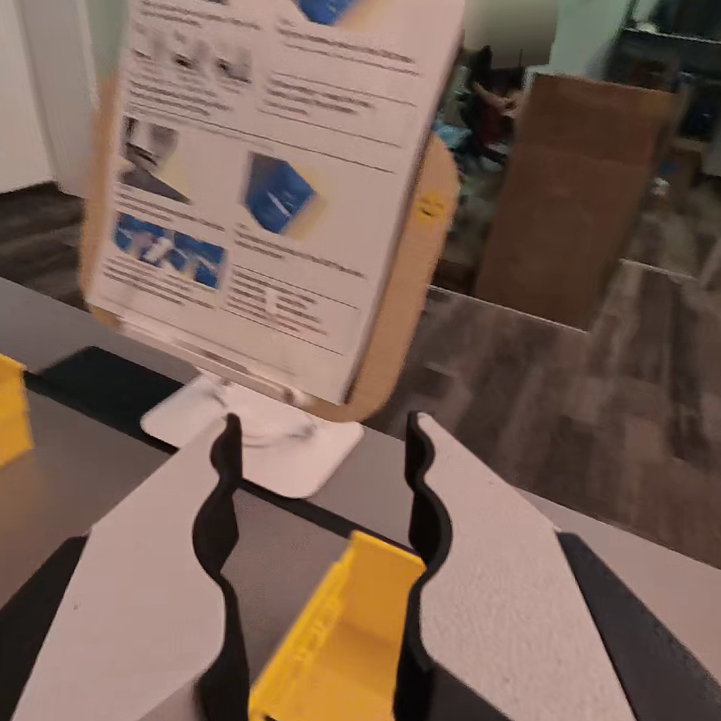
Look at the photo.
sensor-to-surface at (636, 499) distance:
1744 millimetres
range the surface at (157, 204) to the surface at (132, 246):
48 millimetres
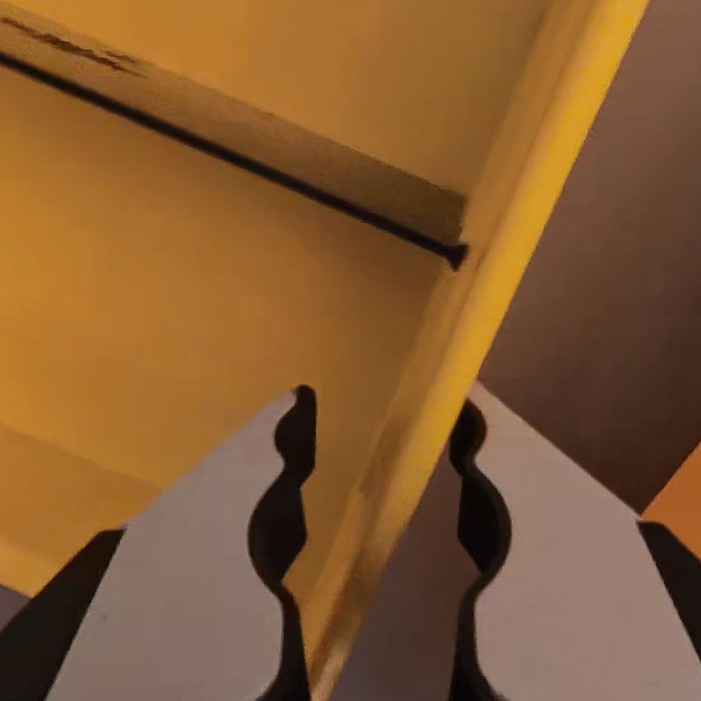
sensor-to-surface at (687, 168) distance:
173 millimetres
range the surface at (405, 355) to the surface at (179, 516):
117 millimetres
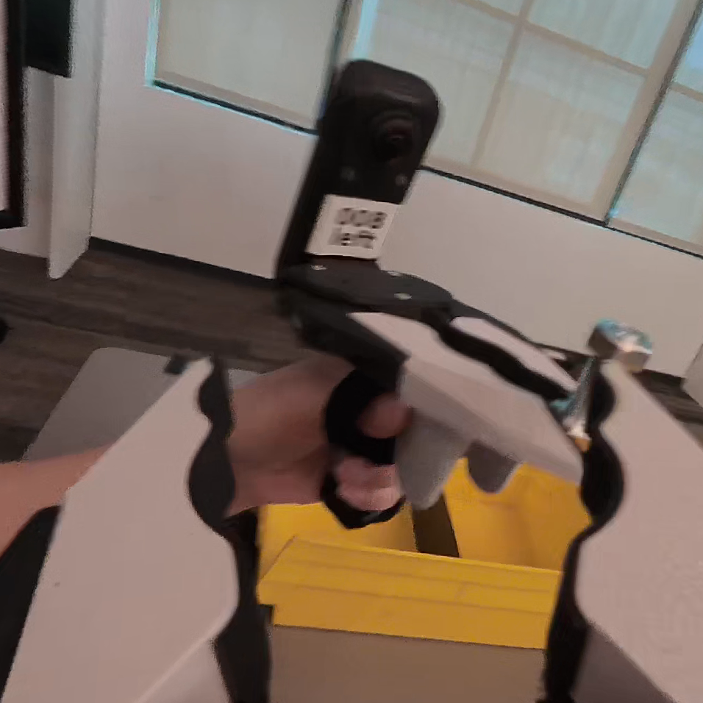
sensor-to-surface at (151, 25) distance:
2571 millimetres
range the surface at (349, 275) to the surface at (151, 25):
2725 millimetres
